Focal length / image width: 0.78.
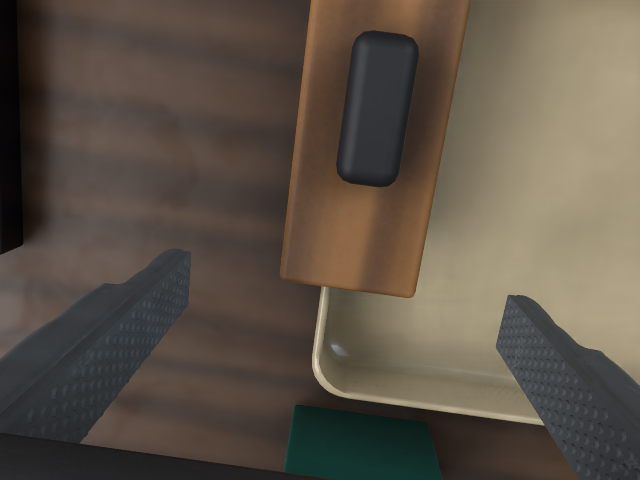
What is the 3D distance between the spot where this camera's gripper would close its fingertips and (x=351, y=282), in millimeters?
11

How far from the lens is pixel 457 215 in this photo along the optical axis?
0.234 metres

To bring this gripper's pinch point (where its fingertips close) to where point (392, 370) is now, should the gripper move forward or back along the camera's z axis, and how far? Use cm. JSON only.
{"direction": "forward", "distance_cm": 4.4}

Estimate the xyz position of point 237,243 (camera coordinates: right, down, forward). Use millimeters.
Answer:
(-41, 2, 247)

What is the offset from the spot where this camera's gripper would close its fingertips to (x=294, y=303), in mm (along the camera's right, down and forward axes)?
(-23, 8, 47)

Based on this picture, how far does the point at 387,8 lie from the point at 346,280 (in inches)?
3.93

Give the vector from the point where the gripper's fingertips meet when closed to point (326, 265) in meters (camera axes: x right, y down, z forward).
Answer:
(-0.008, -0.014, -0.009)

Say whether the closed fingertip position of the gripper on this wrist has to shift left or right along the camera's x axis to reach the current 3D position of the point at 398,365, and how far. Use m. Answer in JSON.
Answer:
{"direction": "right", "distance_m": 0.029}

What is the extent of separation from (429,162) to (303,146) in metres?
0.047

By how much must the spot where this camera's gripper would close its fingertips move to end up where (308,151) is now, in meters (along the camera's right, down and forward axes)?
(-0.015, -0.057, -0.020)

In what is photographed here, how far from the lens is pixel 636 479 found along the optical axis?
0.111 meters

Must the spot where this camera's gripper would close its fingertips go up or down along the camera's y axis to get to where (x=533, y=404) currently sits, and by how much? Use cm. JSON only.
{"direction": "down", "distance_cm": 3.0}

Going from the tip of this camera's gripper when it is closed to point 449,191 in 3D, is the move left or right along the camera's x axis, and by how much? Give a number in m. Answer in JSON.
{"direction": "right", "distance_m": 0.049}

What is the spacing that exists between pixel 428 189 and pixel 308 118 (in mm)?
52

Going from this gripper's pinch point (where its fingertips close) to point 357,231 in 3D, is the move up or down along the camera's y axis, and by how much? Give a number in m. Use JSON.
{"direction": "up", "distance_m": 0.028}

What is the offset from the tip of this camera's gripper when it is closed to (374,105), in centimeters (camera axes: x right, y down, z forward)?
(0.7, -6.8, -4.5)

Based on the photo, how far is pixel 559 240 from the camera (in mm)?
235

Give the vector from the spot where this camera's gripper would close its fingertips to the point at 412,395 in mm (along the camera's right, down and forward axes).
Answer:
(32, 47, 24)

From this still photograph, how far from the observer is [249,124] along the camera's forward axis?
23.2cm

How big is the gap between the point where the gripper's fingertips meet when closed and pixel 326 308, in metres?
0.014
